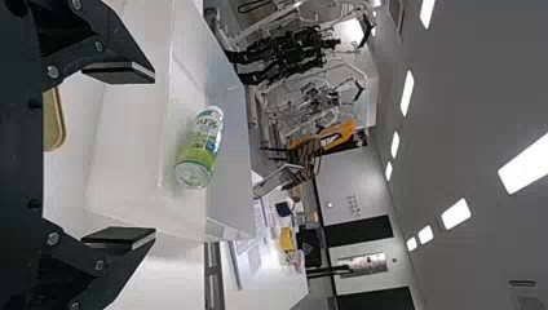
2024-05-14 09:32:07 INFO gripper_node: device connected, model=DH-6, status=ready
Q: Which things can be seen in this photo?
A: There are black gripper jaws, a can, white surfaces, a table with items on it, robotic-looking equipment and bright ceiling lights.
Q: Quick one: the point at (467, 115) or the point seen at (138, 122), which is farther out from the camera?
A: In this photo, of the point seen at (138, 122) and the point at (467, 115), the more distant one is the point at (467, 115).
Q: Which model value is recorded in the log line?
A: The recorded model is DH-6.
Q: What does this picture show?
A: A sideways view from a gripper shows a green and white can on a white surface, with equipment and a cluttered table in a large room with ceiling lights behind it.
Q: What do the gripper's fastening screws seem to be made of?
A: They seem to be made of metal.
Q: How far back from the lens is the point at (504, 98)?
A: The distance between the camera and the point at (504, 98) comes out to 2.76 m.
